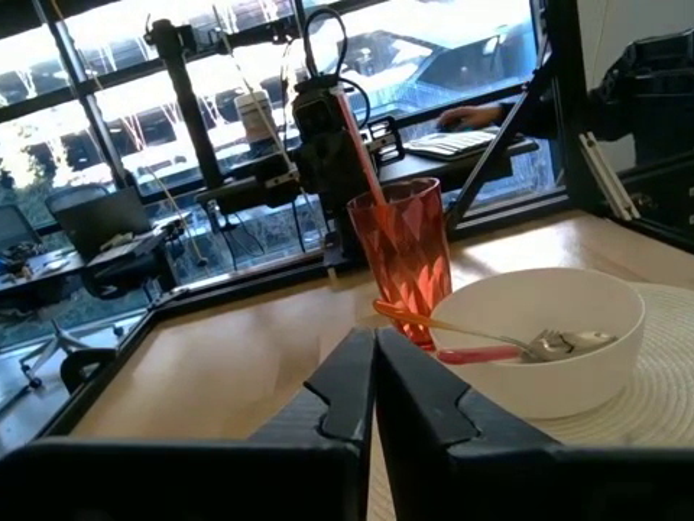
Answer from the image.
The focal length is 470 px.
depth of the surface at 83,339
approx. 3255 millimetres
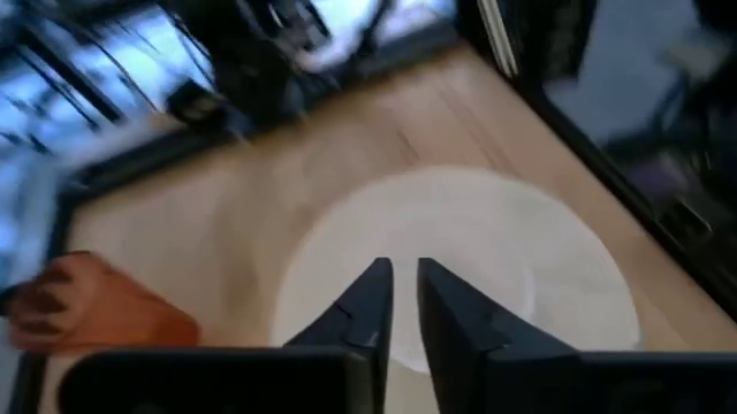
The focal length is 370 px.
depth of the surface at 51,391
approx. 450 millimetres
